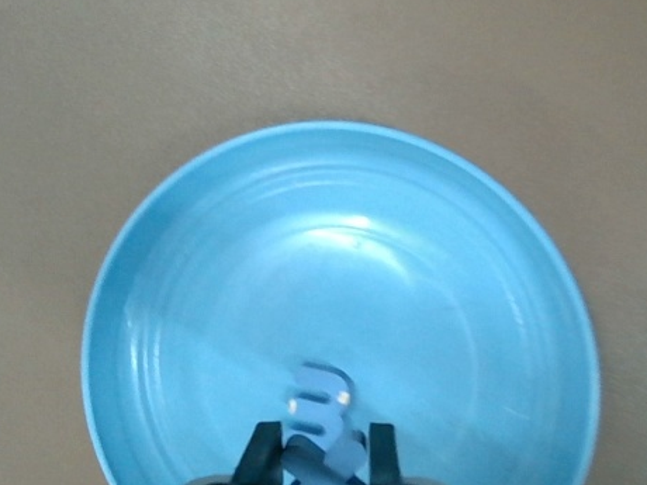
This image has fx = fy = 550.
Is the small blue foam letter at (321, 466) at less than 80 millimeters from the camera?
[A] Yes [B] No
B
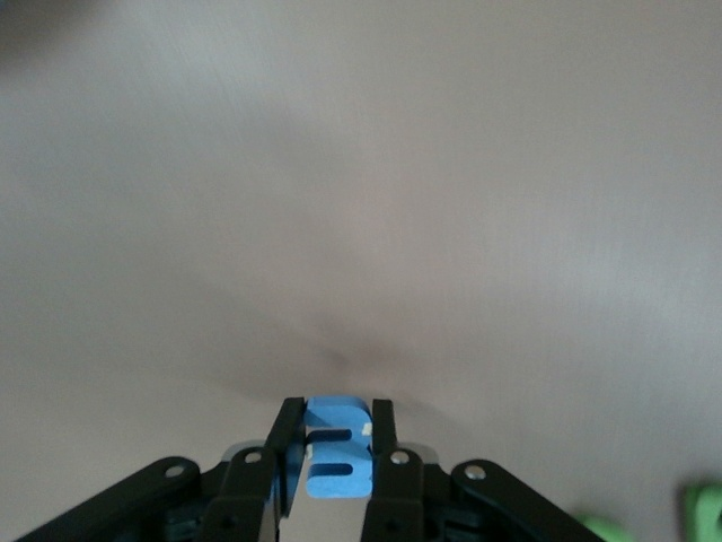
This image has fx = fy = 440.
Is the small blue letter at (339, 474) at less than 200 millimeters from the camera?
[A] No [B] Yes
B
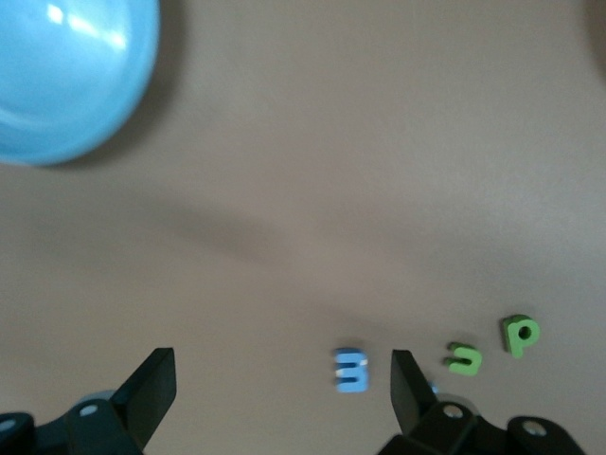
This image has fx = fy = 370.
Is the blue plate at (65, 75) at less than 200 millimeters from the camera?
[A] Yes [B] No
B
